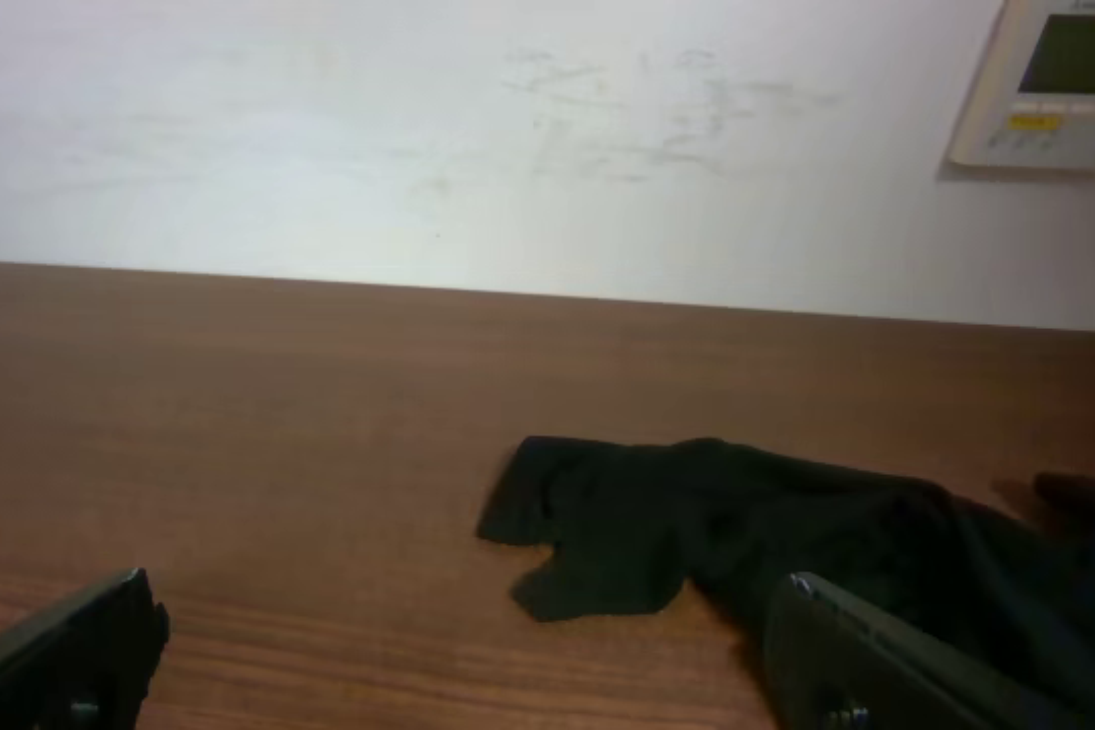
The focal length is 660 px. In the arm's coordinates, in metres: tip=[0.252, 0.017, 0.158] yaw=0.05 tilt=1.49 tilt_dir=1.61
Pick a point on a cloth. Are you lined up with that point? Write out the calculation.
Cloth: pixel (714, 514)
Spot straight below the gripper: below the image
Gap right in the image ~ 0.129 m
Gap up in the image ~ 0.184 m
Image right, in the arm's axes = (cos(yaw), sin(yaw)) = (cos(0.05), sin(0.05)) = (0.999, 0.050)
Image up, in the arm's axes = (-sin(yaw), cos(yaw)) = (-0.050, 0.999)
Move = gap right * image right + gap up * image up = 0.129 * (0.999, 0.050) + 0.184 * (-0.050, 0.999) = (0.120, 0.190) m
Target = tip + move = (0.252, 0.017) + (0.120, 0.190) = (0.372, 0.207) m
Distance to move = sqrt(0.120**2 + 0.190**2) = 0.225 m
Lined up (within 0.02 m)? 0.225 >= 0.02, so no
